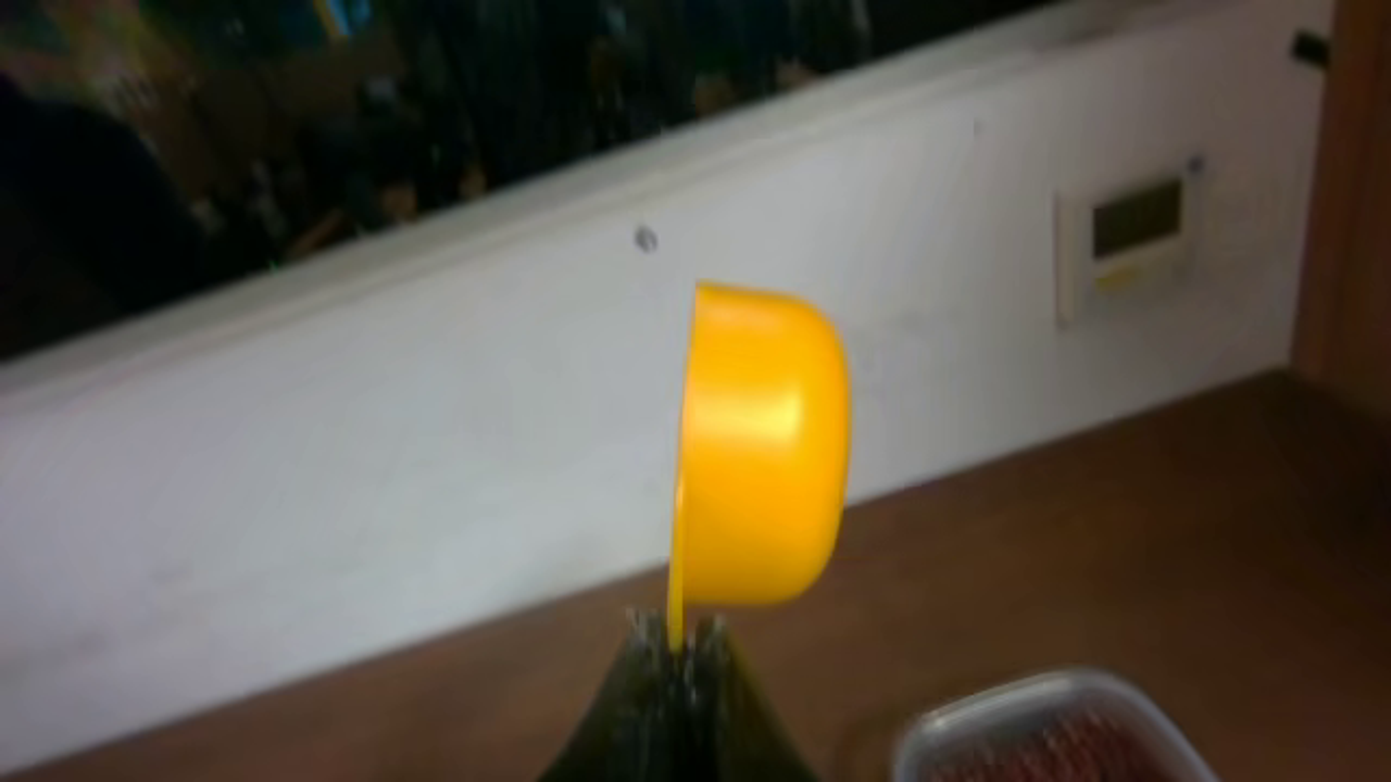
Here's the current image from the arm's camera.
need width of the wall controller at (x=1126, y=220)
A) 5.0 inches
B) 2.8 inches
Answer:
A
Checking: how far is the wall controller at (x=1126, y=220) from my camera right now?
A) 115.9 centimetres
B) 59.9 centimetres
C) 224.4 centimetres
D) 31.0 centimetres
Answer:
B
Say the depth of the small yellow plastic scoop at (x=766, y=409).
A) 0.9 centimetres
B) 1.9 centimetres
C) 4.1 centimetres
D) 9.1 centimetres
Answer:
D
